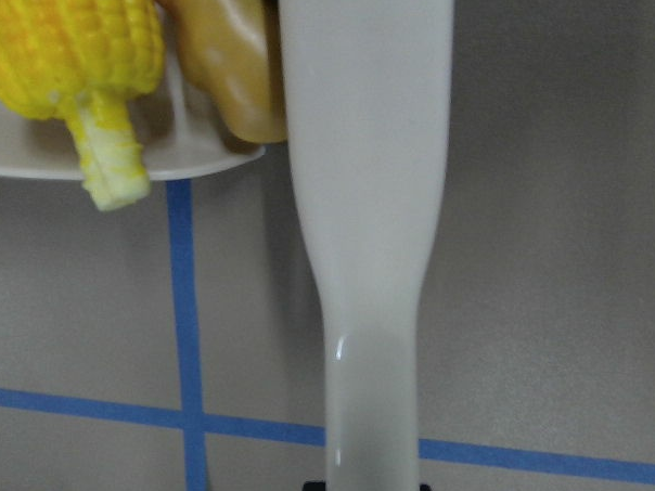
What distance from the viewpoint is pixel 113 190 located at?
144 mm

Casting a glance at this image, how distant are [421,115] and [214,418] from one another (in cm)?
17.4

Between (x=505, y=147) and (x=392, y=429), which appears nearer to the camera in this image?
(x=392, y=429)

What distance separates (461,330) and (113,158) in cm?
13.9

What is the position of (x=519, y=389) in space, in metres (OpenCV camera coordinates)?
(0.077, 0.058, 0.203)

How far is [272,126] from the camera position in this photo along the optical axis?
0.144m

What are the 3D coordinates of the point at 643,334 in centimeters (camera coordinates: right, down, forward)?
(11.8, 3.3, 18.9)

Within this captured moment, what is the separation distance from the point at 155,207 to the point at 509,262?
138 millimetres

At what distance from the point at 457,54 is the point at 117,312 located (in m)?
0.171

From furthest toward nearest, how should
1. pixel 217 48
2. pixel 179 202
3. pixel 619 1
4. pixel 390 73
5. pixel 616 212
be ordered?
pixel 179 202
pixel 616 212
pixel 619 1
pixel 217 48
pixel 390 73

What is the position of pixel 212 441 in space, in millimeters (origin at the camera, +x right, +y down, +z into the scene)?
(-53, 91, 232)

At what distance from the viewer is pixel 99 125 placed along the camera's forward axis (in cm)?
14.1

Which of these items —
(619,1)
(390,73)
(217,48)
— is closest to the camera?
(390,73)

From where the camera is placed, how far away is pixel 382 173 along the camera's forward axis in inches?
4.50

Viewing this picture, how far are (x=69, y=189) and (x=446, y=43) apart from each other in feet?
0.524

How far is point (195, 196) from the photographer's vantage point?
0.643 feet

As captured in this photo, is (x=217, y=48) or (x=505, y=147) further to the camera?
(x=505, y=147)

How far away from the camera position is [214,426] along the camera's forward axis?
0.753 ft

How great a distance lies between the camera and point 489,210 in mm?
182

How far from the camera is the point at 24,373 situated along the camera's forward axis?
0.235 metres

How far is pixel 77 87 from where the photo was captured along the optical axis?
5.33 inches

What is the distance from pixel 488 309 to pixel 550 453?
0.232ft

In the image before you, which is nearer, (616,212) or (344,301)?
(344,301)
